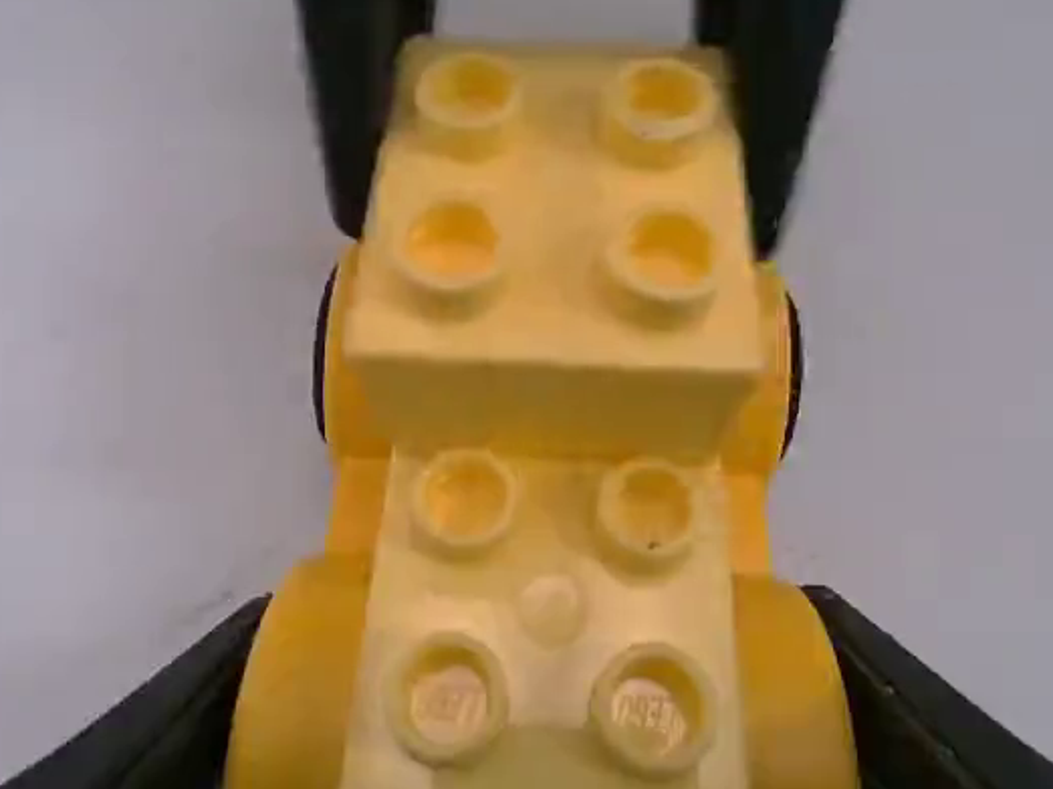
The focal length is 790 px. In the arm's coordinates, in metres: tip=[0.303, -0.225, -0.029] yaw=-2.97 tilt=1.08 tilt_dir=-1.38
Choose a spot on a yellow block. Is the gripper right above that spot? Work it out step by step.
Yellow block: pixel (555, 200)
Going straight down, the gripper lands at: (539, 634)
Gap right in the picture ~ 0.003 m
Gap up in the picture ~ 0.024 m
Picture right, in the arm's axes = (cos(yaw), sin(yaw)) = (cos(-2.97), sin(-2.97)) = (-0.985, -0.171)
Picture up, in the arm's axes = (-sin(yaw), cos(yaw)) = (0.171, -0.985)
Move = gap right * picture right + gap up * picture up = 0.003 * (-0.985, -0.171) + 0.024 * (0.171, -0.985) = (0.001, -0.024) m
Goal = tip + move = (0.303, -0.225) + (0.001, -0.024) = (0.304, -0.249) m
Length of the move = sqrt(0.001**2 + (-0.024)**2) = 0.024 m
Lined up (within 0.02 m)? 0.024 >= 0.02, so no
